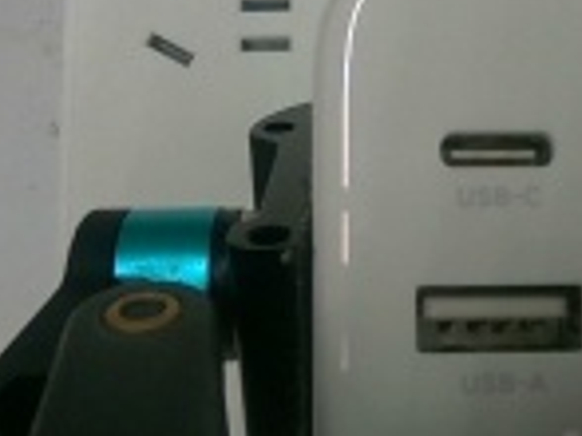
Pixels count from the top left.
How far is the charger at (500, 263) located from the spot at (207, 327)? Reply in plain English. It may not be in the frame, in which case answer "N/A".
I get 1.1 inches.
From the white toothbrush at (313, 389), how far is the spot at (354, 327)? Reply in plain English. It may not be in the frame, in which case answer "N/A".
N/A
